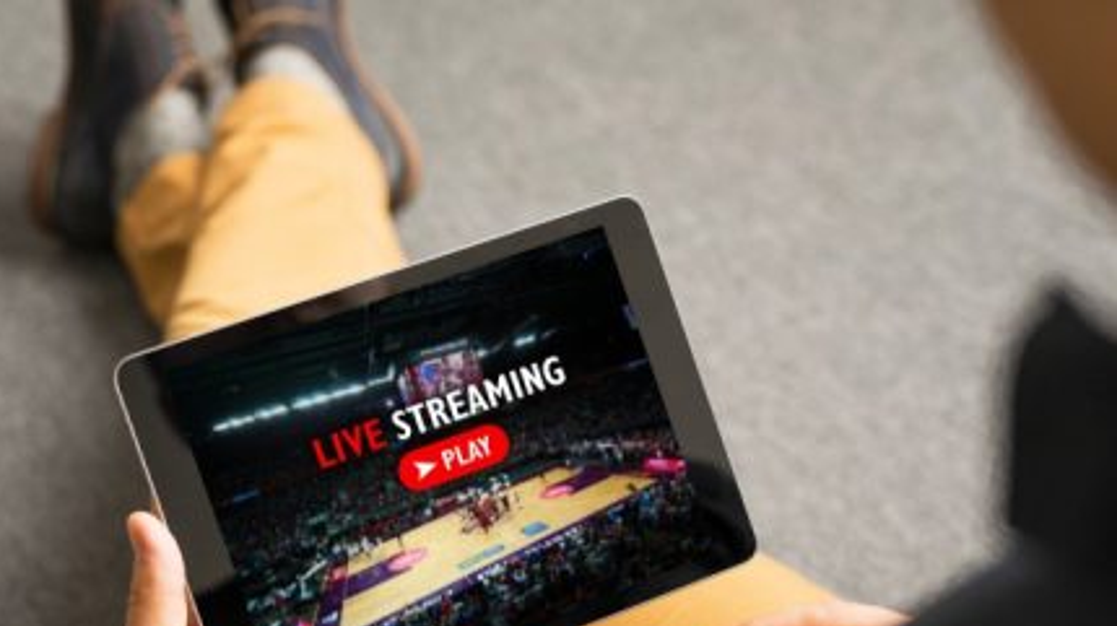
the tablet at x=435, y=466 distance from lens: 83.2 cm
